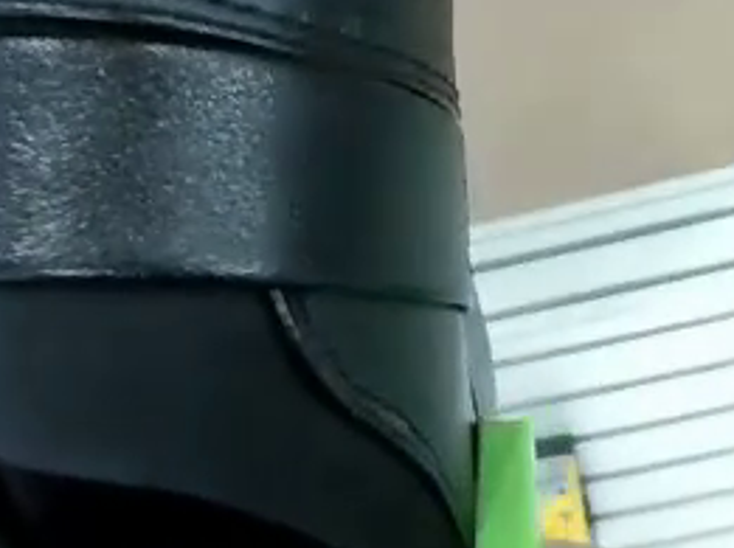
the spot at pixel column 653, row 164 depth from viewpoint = 35.8cm.
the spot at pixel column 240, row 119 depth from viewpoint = 10.0cm.
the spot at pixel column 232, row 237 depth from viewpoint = 10.0cm.
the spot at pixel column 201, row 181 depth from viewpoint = 9.8cm.
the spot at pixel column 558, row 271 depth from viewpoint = 53.5cm.
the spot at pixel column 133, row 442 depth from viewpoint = 10.1cm.
